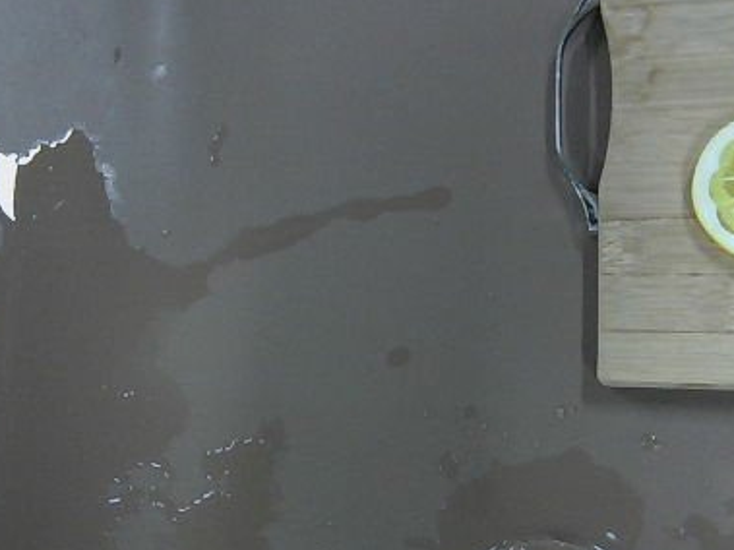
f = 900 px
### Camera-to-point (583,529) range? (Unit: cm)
35.3 centimetres.

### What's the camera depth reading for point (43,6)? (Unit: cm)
48.2 centimetres.

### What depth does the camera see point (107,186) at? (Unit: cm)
44.9 centimetres.

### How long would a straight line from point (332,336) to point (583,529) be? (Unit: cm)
13.4 centimetres.

